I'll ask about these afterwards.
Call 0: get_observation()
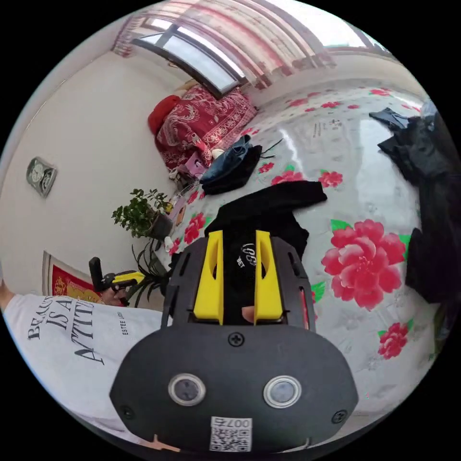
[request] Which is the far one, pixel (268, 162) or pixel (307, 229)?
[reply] Pixel (268, 162)
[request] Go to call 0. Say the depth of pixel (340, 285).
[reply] 23.7 centimeters
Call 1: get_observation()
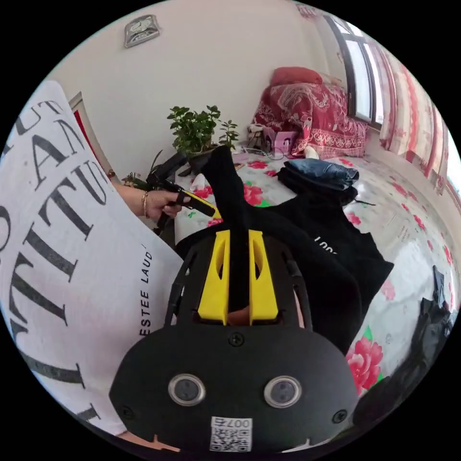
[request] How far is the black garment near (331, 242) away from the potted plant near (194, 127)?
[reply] 92.4 centimeters
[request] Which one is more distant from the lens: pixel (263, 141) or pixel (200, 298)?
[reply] Pixel (263, 141)
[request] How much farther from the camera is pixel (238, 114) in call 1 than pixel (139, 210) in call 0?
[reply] 13.8 centimeters
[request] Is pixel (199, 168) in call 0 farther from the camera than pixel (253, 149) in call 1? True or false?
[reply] True
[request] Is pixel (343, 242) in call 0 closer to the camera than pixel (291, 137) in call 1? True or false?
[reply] True
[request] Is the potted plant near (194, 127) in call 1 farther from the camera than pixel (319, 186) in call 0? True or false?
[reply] True
